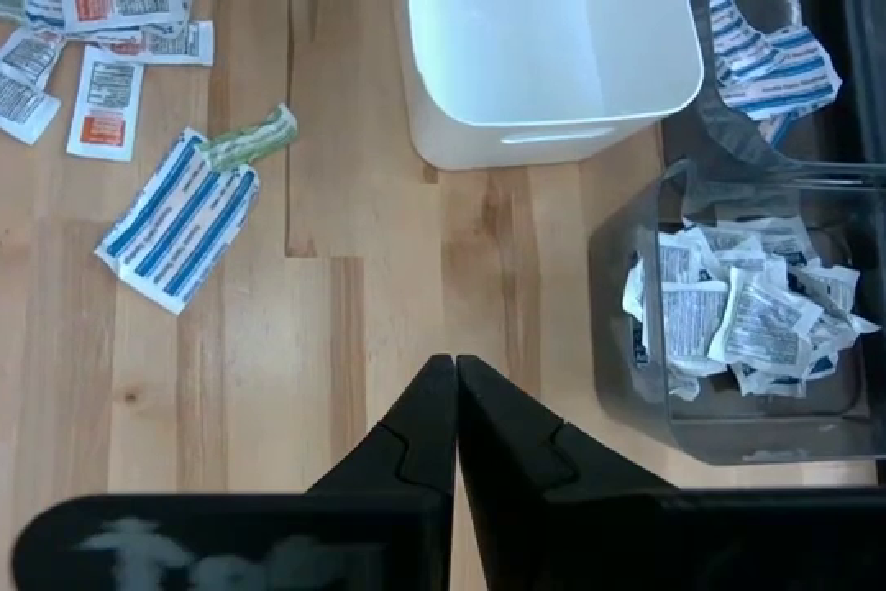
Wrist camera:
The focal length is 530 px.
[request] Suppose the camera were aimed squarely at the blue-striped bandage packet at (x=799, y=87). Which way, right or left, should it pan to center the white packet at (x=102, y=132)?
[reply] Left
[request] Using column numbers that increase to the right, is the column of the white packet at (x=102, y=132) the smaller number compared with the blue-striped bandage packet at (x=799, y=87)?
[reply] Yes
